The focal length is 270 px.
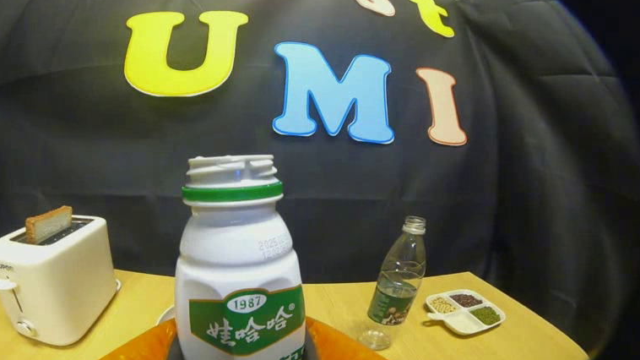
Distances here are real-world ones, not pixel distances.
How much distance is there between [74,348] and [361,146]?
0.73m

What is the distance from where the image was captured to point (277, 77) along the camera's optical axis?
1.943 feet

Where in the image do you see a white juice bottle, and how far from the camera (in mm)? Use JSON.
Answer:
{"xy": [241, 292], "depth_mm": 80}

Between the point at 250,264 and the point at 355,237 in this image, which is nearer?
the point at 250,264

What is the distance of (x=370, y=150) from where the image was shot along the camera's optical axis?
2.222 ft

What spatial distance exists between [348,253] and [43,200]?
2.704 ft

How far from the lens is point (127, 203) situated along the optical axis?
1.641ft

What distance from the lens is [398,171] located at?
70.9 cm

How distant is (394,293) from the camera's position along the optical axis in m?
0.33

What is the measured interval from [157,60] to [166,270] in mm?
586

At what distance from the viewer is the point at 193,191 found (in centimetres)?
8.6

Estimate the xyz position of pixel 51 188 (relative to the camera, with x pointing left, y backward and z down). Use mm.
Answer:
(644, -419, 6)

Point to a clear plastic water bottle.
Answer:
(398, 279)

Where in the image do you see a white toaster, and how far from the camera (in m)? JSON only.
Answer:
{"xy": [53, 279], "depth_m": 0.172}

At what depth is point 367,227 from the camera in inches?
27.32

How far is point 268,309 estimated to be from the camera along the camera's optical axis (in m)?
0.09

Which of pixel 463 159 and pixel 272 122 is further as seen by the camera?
pixel 463 159

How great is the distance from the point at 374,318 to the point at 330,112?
505 millimetres

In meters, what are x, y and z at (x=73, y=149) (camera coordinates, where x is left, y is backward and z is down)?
(0.562, -0.437, -0.103)
